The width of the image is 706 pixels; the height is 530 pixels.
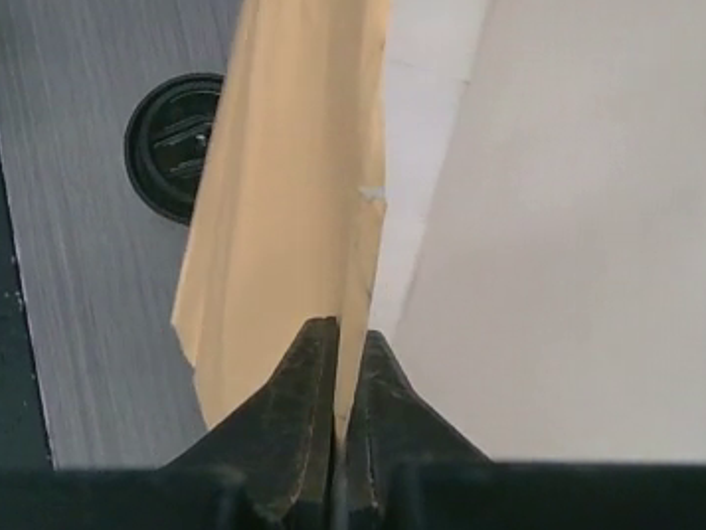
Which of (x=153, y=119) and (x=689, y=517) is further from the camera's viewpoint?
(x=153, y=119)

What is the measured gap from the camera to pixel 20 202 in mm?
517

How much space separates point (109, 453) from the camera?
50.3 centimetres

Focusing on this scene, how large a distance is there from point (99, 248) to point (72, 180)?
0.165 ft

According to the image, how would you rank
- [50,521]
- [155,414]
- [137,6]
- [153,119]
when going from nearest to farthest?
[50,521] → [153,119] → [155,414] → [137,6]

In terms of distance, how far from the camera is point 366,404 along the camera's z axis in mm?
99

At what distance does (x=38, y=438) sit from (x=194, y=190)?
20.1 centimetres

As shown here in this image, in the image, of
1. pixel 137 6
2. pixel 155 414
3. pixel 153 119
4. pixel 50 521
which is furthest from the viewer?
pixel 137 6

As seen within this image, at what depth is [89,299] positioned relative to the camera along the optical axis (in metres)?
0.515

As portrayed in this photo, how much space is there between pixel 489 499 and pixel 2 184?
0.544 meters

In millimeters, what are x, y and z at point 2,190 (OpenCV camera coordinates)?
(-234, -50, 516)

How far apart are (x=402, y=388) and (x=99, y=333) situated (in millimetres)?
444

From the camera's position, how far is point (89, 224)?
52.3 cm

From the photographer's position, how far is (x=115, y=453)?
0.504 meters

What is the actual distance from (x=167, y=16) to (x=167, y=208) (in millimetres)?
191

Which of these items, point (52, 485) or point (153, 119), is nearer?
point (52, 485)

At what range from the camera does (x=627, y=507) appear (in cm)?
3.4

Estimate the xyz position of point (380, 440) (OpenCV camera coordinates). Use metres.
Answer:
(0.003, 0.020, 0.088)

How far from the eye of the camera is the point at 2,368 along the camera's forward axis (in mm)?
500

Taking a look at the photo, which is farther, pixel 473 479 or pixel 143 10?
pixel 143 10

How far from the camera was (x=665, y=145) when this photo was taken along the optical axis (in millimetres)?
325

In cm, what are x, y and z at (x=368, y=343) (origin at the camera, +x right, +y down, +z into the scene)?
(0.3, 1.3, 12.7)
